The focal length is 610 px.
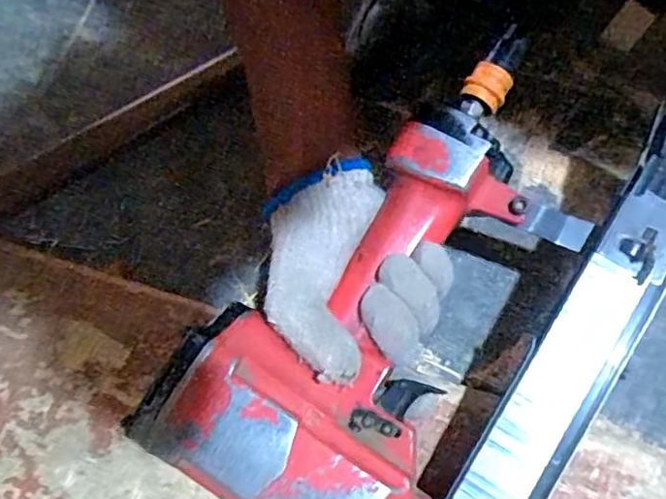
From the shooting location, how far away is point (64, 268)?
1.478ft

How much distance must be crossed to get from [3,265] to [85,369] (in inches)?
3.97

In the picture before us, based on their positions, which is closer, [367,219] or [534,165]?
[367,219]

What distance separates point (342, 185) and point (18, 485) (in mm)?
284

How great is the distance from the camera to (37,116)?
0.504 m

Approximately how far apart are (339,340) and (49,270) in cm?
24.3

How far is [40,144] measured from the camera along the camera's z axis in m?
0.486

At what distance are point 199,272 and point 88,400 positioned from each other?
113 mm

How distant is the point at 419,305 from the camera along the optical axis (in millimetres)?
340

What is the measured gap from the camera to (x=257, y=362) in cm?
34.2

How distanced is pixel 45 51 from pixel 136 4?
8.5 cm

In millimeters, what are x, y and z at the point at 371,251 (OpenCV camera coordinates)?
(23, 1, 354)

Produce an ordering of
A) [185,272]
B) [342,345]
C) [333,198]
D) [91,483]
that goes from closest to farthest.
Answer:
[342,345] → [333,198] → [91,483] → [185,272]

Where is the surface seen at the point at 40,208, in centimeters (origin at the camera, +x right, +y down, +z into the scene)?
(-21.5, -3.0, 46.1)

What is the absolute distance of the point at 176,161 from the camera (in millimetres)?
469

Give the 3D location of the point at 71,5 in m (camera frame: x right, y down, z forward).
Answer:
(-0.223, -0.209, 0.534)

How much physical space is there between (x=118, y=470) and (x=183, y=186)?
0.203 m

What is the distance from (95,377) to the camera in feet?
1.385

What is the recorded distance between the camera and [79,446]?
1.342 ft

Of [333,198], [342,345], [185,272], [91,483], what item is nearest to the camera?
[342,345]

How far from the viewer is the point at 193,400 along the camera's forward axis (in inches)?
12.95

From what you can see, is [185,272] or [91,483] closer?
[91,483]
